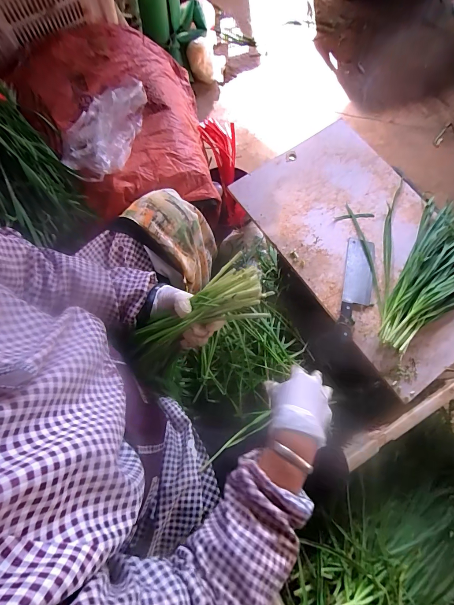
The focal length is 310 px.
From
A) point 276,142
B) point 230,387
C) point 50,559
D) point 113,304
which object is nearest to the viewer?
point 50,559

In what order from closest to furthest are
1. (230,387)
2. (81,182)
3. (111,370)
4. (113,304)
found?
1. (111,370)
2. (113,304)
3. (81,182)
4. (230,387)

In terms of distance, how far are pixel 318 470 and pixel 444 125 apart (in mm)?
1477

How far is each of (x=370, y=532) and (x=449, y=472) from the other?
0.24m

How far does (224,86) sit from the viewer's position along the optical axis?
51.68 inches

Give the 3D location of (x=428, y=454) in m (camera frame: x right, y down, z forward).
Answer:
(0.485, 0.366, 0.749)

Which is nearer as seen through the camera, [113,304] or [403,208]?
[113,304]

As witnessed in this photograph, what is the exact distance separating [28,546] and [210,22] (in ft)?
5.20

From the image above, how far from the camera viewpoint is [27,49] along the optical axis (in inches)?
28.14

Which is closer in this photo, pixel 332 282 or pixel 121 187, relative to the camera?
pixel 121 187

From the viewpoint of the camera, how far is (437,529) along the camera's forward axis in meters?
0.64

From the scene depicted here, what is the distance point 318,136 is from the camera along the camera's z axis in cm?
87.3

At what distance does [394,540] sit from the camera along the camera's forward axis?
0.63 m

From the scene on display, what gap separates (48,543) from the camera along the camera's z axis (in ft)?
0.66

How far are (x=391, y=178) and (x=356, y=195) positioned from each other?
110 mm

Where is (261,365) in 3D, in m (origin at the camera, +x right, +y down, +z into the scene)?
(0.078, 0.142, 0.699)

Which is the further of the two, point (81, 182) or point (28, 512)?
point (81, 182)

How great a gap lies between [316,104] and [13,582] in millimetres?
1713

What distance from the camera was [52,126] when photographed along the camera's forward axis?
0.65 meters

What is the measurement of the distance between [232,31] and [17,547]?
1775 millimetres

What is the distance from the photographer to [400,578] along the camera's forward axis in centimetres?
60.6

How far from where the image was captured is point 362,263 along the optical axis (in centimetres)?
77.5

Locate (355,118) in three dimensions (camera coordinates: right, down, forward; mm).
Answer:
(565, -812, 1371)
